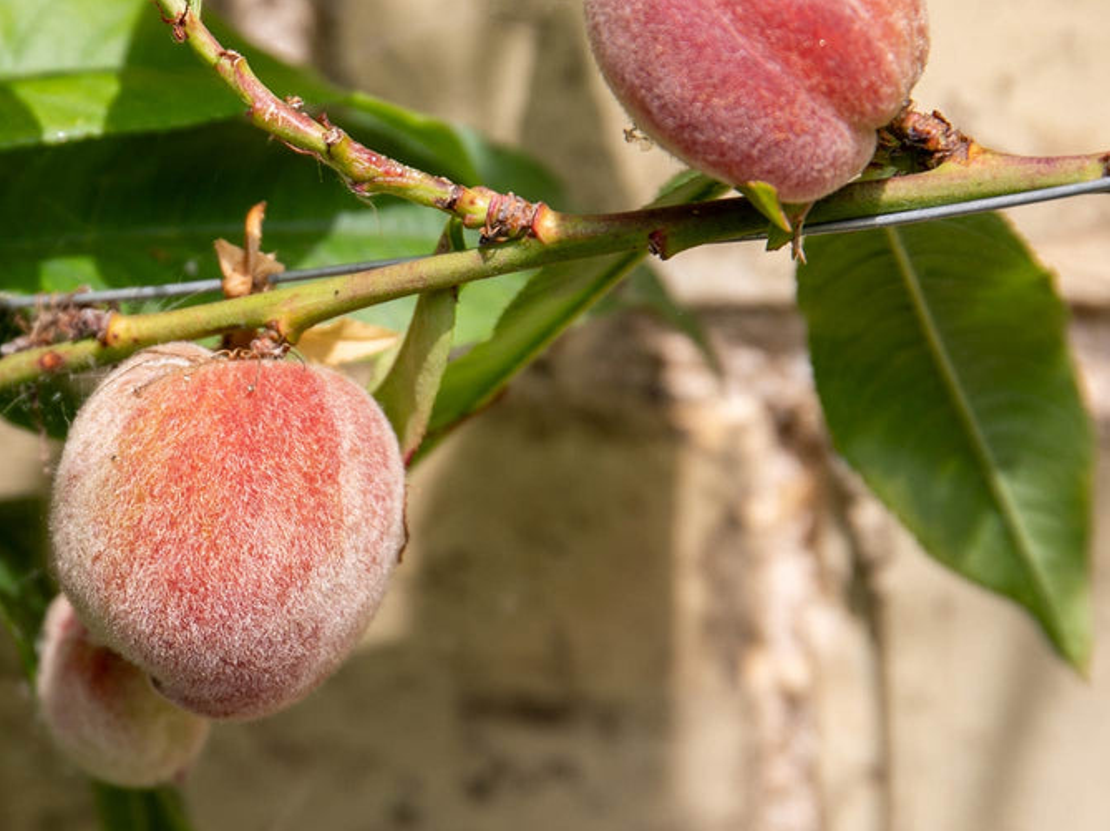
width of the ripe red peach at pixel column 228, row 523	4.5cm
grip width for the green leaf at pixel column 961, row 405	3.6cm
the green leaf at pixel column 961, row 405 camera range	28.6cm
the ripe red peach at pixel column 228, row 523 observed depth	22.4cm
